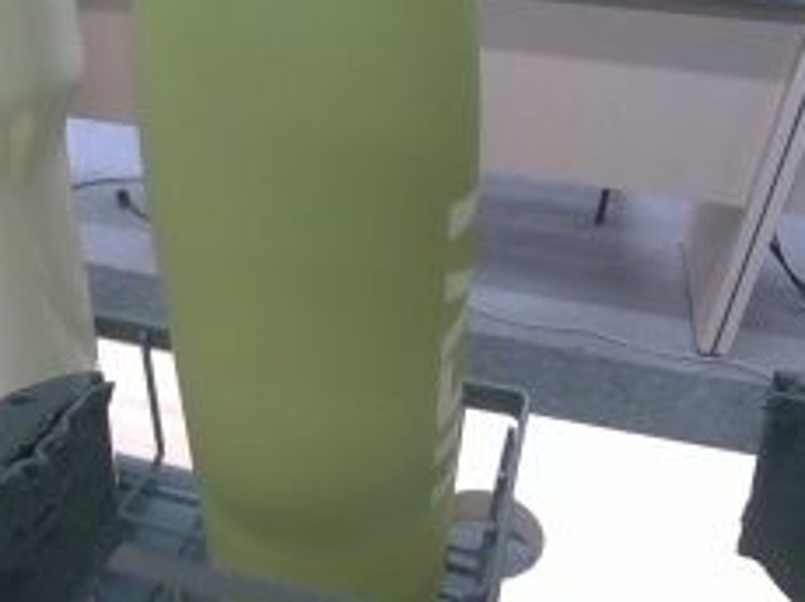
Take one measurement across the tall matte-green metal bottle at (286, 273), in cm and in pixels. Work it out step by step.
Actual size: about 6.3 cm
Edges: (162, 273), (470, 273)
Size in pixels = 470 - 162 = 308 px
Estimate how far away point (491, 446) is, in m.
0.37
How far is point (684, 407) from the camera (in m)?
1.46
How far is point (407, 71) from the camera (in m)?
0.13
